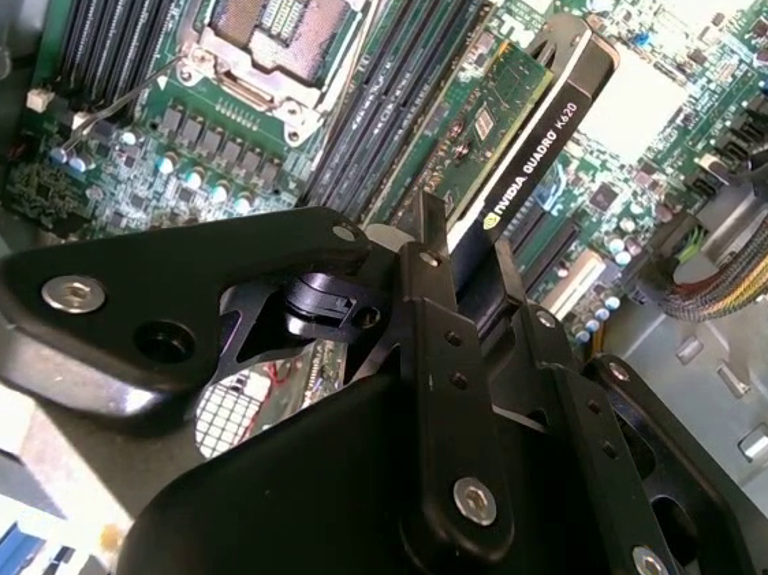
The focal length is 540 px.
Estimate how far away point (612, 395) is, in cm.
11.3
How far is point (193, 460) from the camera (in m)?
0.065
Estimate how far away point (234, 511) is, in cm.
5.6
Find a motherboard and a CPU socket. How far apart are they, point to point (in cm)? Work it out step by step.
Motherboard: at (226, 75), depth ≈ 25.4 cm
CPU socket: at (295, 4), depth ≈ 24.0 cm
Gap across the image ≈ 4.5 cm
Depth gap = 25.4 − 24.0 = 1.4 cm
Total distance = √(gap across the image² + depth gap²) = √(4.5² + 1.4²) = 4.7 cm
